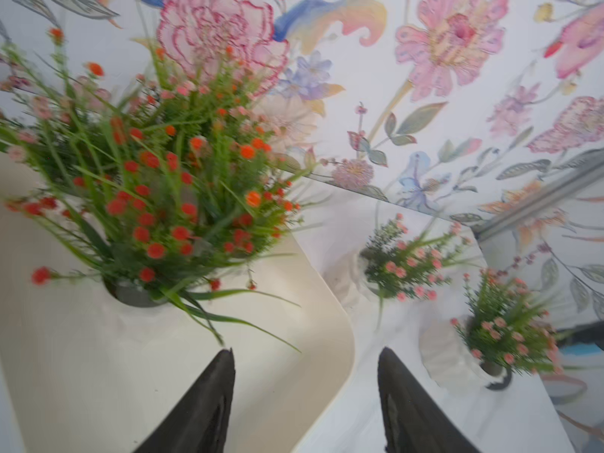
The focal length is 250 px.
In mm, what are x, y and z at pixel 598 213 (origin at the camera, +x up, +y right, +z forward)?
(26, 627, 522)

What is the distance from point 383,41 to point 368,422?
46.0 centimetres

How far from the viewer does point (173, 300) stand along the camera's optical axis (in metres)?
0.189

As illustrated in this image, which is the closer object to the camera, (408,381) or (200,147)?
(408,381)

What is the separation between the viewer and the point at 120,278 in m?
0.190

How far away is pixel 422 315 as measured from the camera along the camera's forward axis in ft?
1.492

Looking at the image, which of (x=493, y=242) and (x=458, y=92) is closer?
(x=458, y=92)

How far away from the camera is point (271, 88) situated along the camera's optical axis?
1.205 ft

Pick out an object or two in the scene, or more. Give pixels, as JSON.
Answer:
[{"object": "red-flowered pot", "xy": [136, 298]}]

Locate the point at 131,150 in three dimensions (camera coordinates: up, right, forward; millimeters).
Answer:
(51, -123, 184)

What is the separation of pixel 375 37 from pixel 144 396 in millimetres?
456

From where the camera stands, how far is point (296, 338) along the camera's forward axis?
0.339m

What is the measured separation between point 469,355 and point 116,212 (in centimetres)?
42.2

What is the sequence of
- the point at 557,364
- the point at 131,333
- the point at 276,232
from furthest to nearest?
the point at 557,364 > the point at 131,333 > the point at 276,232

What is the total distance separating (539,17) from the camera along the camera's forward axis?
313 mm

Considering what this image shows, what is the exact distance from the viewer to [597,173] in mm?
520

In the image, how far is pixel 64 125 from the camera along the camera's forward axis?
0.600 ft

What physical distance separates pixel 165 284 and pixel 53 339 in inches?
5.94
